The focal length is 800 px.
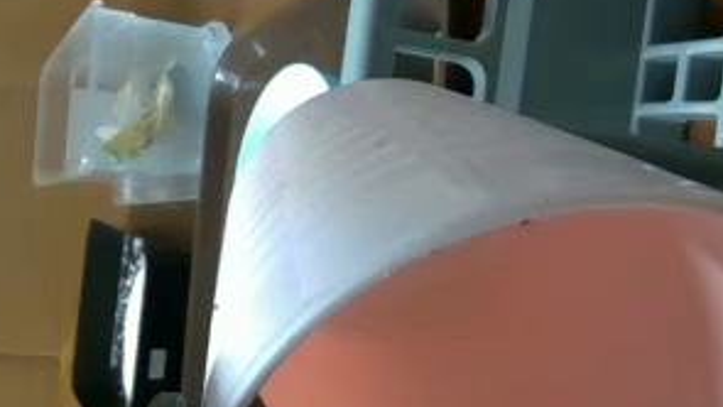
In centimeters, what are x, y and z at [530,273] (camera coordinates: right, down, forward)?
(2.8, 1.2, 14.7)

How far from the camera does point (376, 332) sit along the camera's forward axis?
151 millimetres

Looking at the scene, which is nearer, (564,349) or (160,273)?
(564,349)

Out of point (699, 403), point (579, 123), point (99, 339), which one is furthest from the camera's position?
point (99, 339)

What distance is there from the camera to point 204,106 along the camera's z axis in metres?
0.637

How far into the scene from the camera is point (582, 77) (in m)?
0.234

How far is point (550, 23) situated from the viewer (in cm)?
22.8

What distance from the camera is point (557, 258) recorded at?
0.144 m

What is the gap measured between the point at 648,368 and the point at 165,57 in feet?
1.727

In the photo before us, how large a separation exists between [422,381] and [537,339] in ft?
0.070

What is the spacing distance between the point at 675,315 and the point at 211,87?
0.488 m

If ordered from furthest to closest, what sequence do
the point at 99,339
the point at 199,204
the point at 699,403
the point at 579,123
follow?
the point at 99,339, the point at 199,204, the point at 579,123, the point at 699,403

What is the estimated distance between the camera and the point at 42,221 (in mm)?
1093

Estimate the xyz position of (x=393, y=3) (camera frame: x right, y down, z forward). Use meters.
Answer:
(0.007, -0.051, 0.209)

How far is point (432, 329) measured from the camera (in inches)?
5.98

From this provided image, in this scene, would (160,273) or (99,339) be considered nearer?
(160,273)

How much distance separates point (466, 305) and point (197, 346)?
0.466m

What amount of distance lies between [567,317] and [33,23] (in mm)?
1107

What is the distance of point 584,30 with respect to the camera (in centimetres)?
23.3

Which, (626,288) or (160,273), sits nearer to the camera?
(626,288)

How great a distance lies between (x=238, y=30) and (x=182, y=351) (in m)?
0.252

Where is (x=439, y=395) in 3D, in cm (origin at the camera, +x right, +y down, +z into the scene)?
(1.3, 3.4, 15.0)

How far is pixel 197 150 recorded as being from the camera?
0.627 m
